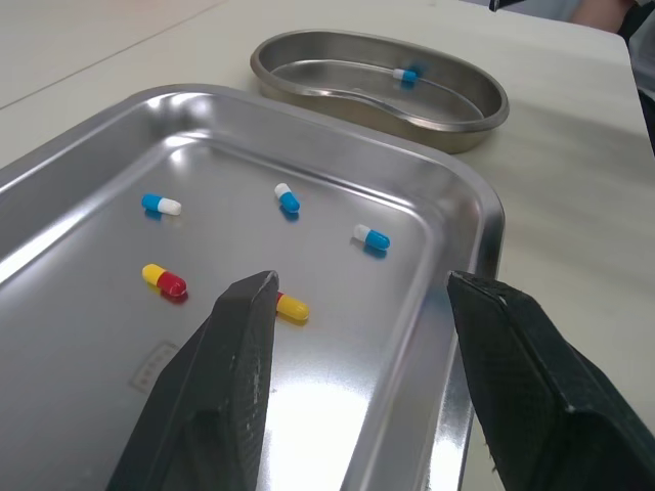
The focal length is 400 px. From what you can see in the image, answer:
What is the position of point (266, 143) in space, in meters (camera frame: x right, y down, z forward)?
(-0.036, -0.058, 0.230)

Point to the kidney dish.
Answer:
[306, 80]

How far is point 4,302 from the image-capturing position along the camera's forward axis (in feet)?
0.508

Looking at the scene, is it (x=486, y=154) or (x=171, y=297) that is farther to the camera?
(x=486, y=154)

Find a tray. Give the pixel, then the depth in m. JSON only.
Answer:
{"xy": [482, 220], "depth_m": 0.178}

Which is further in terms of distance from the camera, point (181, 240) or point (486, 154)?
point (486, 154)

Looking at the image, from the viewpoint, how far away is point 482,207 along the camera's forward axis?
0.183 m

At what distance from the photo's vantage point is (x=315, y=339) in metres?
0.157

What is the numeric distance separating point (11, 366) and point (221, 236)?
9.2 cm

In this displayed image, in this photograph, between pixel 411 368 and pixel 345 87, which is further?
pixel 345 87

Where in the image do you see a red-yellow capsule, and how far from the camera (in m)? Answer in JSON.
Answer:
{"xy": [292, 306], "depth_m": 0.160}

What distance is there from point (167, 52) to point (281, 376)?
0.952ft

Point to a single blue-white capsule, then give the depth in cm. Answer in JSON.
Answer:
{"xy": [406, 74], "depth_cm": 31.5}

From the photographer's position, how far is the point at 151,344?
149 mm

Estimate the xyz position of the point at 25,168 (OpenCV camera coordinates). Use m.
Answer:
(-0.133, -0.034, 0.173)

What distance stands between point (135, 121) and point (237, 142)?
5.5cm

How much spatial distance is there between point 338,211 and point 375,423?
4.21 inches

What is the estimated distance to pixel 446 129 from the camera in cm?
23.5

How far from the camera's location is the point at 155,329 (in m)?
0.153

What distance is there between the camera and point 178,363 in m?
0.069

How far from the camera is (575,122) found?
303 millimetres
